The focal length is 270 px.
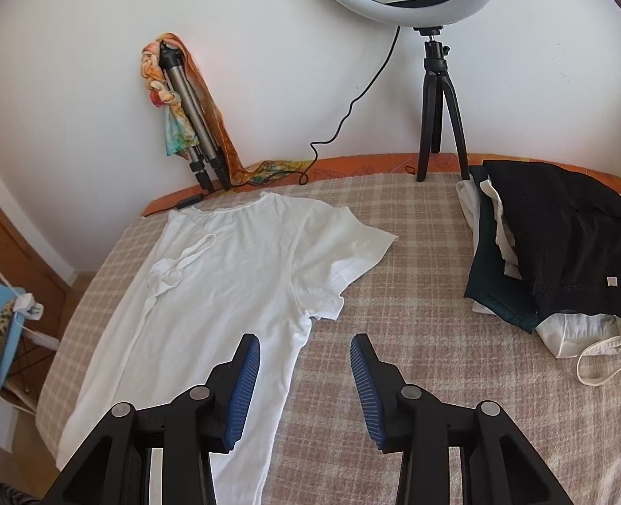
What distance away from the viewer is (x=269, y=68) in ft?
1.22

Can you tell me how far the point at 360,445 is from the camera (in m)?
0.17

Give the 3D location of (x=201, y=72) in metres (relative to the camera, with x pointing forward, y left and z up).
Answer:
(0.382, 0.191, 0.323)

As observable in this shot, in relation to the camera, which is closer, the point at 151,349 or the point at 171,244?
the point at 151,349

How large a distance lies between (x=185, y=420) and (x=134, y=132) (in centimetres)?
66.3

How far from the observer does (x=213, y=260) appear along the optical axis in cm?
36.2

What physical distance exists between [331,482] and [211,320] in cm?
20.9

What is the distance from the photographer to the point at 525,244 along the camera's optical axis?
154 millimetres

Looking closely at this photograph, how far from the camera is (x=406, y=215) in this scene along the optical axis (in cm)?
32.7

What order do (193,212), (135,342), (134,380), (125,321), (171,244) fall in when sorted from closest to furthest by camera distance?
(134,380) → (135,342) → (125,321) → (171,244) → (193,212)

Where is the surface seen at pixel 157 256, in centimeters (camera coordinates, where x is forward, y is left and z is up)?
(41.1, 25.8, -0.4)

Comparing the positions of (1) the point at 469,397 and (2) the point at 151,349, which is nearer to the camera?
(1) the point at 469,397

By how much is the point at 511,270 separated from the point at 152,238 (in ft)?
1.89

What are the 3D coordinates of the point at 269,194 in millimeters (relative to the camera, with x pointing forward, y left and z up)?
(430, 66, 93)

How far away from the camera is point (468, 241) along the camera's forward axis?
27.2 centimetres

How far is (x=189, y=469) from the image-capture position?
0.143 feet

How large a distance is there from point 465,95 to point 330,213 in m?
0.30

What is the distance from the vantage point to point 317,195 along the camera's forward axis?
1.333 ft

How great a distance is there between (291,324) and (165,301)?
0.20 m

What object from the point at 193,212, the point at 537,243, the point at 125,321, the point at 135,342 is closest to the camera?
the point at 537,243

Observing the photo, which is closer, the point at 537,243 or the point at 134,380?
the point at 537,243

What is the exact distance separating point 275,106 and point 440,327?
42.1 centimetres

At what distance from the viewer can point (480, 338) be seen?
0.20m
